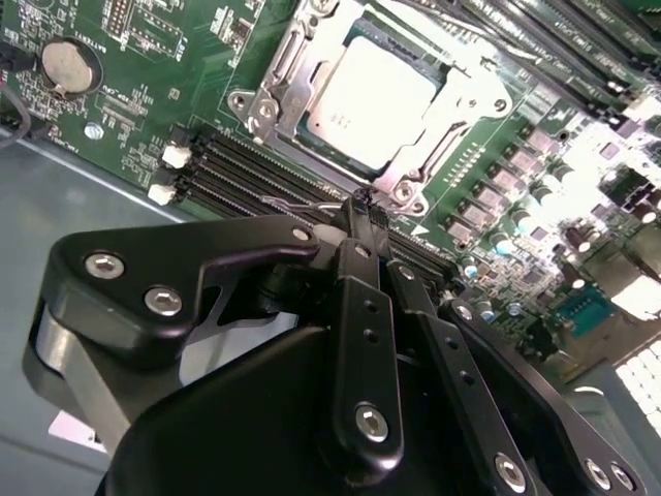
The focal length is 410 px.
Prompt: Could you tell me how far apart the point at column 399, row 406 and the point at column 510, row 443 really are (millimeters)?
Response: 22 millimeters or so.

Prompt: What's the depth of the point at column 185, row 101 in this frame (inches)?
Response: 6.9 inches or so.

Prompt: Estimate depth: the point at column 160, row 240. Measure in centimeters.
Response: The depth is 8.4 centimeters.

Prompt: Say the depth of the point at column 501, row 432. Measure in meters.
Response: 0.073 meters, roughly.

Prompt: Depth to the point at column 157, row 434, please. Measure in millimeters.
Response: Maybe 55 millimeters.

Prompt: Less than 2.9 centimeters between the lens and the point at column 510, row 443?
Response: no

